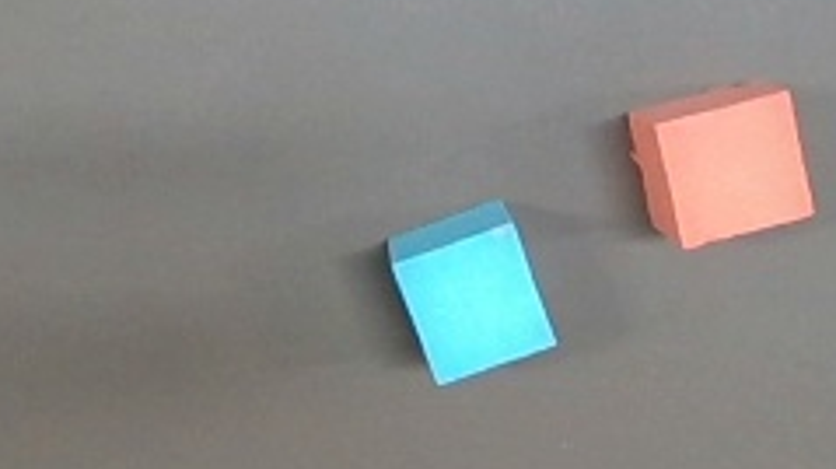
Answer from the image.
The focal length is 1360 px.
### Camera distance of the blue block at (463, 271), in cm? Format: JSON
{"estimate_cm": 61.1}

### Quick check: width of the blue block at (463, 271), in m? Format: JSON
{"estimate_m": 0.057}

